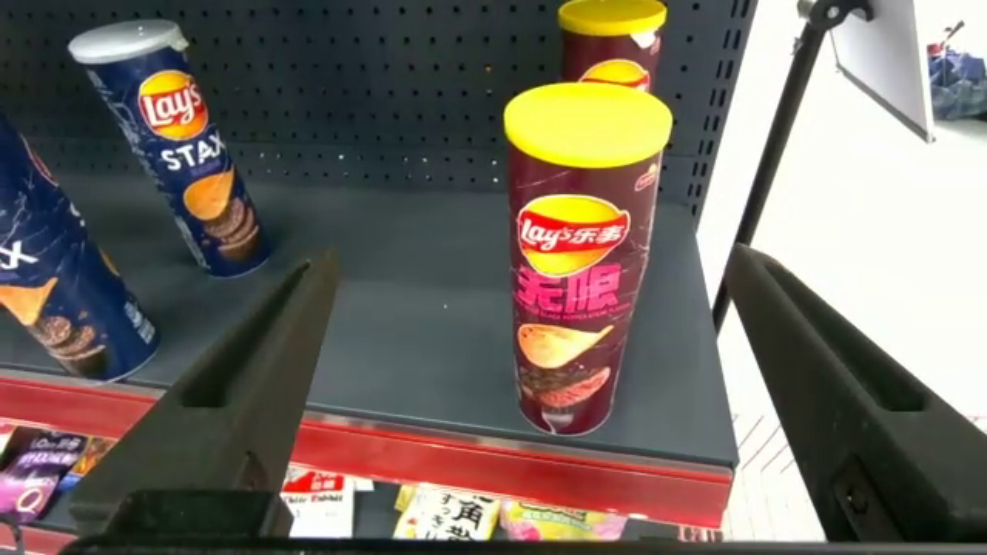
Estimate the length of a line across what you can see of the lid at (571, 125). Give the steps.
True span ~ 6.5 cm
Endpoints: (505, 125), (671, 125)
Span in pixels = 671 - 505 = 166 px
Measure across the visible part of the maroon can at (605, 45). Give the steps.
True span ~ 6.3 cm
Endpoints: (563, 45), (660, 45)
Span in pixels = 660 - 563 = 97 px
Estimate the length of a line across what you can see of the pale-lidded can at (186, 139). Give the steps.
True span ~ 6.4 cm
Endpoints: (143, 166), (214, 123)
Span in pixels = sqrt((214 - 143)**2 + (166 - 123)**2) = 83 px
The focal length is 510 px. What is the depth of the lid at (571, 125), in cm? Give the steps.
Distance from the camera = focal length * true span / span in pixels = 510 * 6.5 / 166 = 20.0 cm
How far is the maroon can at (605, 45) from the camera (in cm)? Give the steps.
Distance from the camera = focal length * true span / span in pixels = 510 * 6.3 / 97 = 33.1 cm
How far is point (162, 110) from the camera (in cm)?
36.7
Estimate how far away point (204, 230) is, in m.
0.435
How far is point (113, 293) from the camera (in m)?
0.357
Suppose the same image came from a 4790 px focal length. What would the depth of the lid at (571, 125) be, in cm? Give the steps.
Distance from the camera = focal length * true span / span in pixels = 4790 * 6.5 / 166 = 187.6 cm
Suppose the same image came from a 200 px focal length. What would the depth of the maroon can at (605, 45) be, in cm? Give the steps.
Distance from the camera = focal length * true span / span in pixels = 200 * 6.3 / 97 = 13.0 cm
